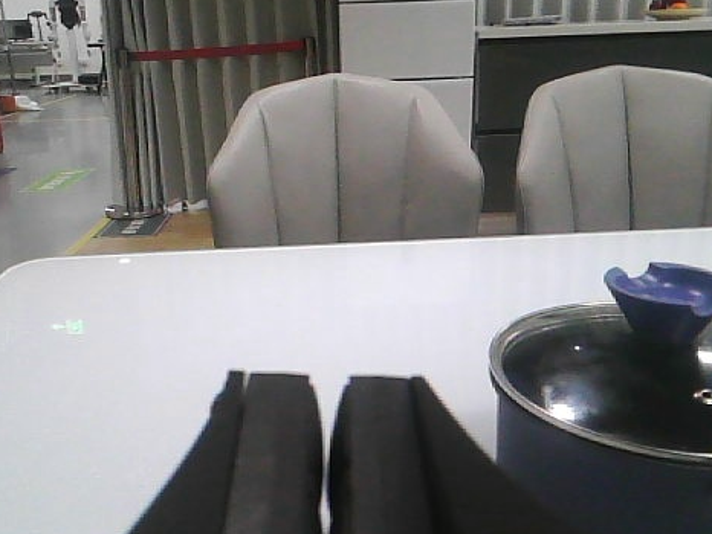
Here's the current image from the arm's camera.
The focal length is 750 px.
The estimated depth of the surface at 543,130 from the camera is 1.29 m.
The estimated depth of the surface at 425,432 from the camera is 0.09 m.
The estimated depth of the surface at 534,516 from the camera is 0.08 m.
